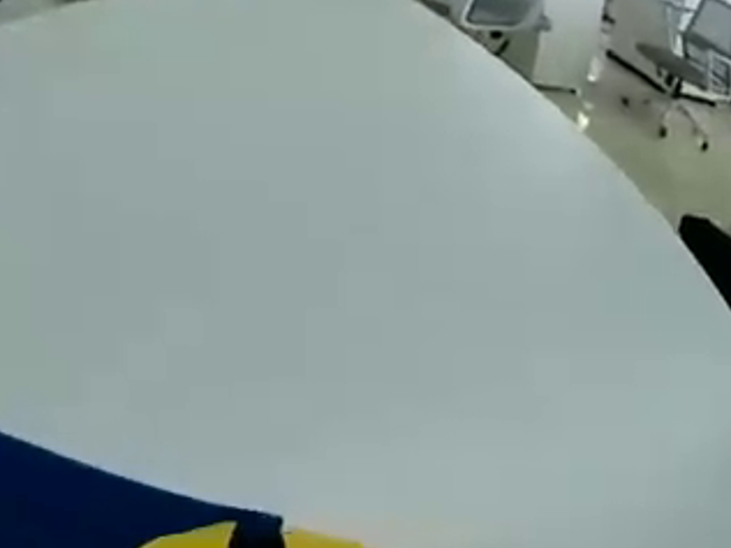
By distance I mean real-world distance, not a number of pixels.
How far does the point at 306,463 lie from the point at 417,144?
19.9cm

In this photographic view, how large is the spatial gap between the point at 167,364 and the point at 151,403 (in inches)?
0.66

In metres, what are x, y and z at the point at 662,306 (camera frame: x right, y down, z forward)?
(0.141, 0.011, 0.199)

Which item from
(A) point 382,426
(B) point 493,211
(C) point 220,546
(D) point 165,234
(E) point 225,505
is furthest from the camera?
(B) point 493,211

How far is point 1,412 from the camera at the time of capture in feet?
0.433

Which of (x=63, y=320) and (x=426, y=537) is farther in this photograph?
(x=63, y=320)

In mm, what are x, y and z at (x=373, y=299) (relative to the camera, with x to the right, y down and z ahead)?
(3, 10, 187)

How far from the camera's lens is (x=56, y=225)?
209 mm

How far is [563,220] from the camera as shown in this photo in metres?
0.237

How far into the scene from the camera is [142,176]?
24.2cm

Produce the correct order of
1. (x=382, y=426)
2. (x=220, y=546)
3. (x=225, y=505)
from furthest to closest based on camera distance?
(x=382, y=426)
(x=225, y=505)
(x=220, y=546)

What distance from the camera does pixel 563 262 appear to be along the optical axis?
0.700ft

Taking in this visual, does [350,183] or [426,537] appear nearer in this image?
[426,537]

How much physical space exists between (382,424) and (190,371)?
2.63 inches

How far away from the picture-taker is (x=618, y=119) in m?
2.355

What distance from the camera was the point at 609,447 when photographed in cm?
14.7

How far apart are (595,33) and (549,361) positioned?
2775 millimetres

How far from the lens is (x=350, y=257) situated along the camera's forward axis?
20.3cm

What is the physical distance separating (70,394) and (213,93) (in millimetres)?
251

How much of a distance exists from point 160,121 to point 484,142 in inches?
8.12

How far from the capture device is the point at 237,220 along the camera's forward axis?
0.709 feet

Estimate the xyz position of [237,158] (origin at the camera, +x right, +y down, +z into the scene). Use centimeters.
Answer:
(-6.8, -6.4, 25.6)

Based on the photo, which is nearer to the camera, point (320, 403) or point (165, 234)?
point (320, 403)
